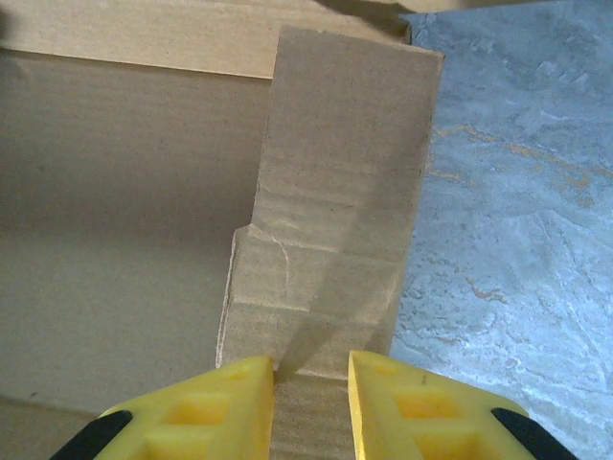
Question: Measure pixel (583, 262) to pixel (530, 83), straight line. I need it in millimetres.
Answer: 64

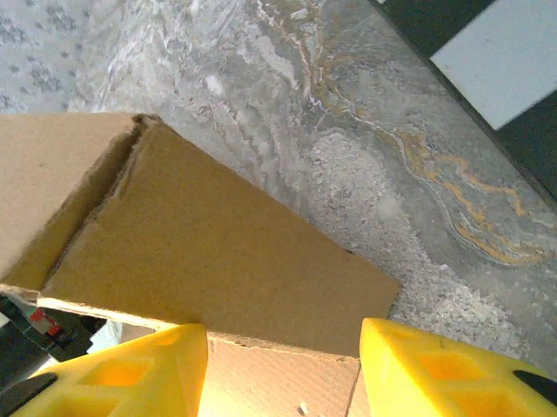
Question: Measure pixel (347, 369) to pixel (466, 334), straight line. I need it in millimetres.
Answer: 62

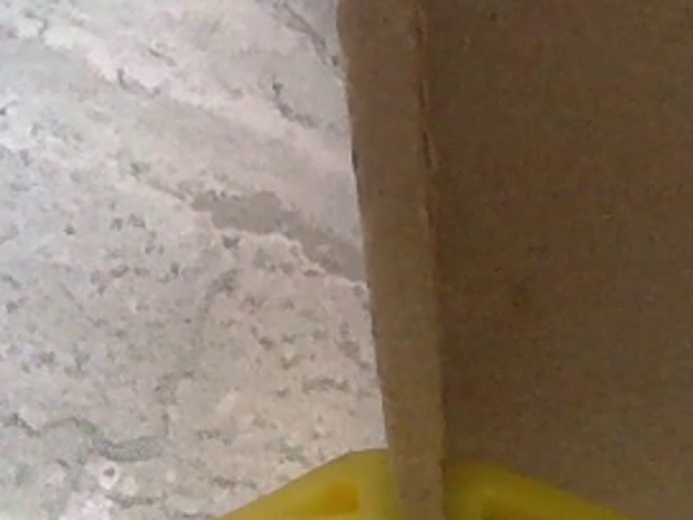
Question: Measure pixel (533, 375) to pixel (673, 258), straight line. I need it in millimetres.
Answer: 21

